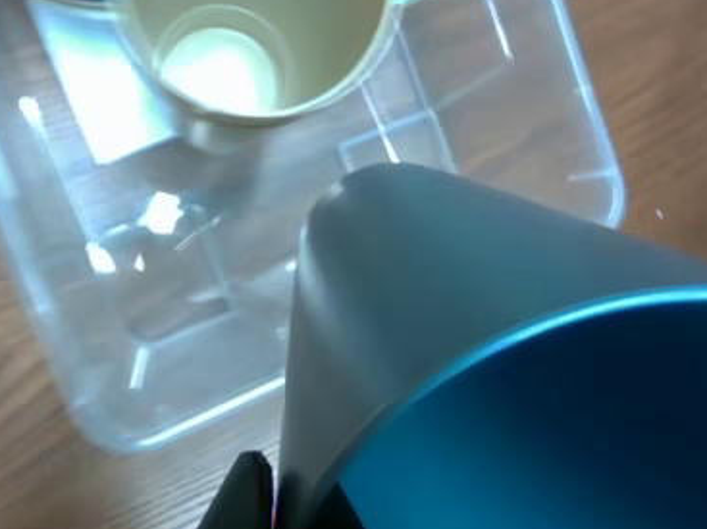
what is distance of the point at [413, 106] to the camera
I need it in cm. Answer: About 42.7 centimeters from the camera.
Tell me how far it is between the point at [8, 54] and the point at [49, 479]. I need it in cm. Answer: Somewhere around 25.9 centimeters.
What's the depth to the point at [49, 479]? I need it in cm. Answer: Approximately 36.9 centimeters.
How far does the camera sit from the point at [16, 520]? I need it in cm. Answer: It's about 36.4 centimeters away.
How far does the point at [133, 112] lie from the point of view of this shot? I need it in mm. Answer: The point at [133, 112] sits about 369 millimeters away.
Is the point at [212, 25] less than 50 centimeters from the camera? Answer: Yep.
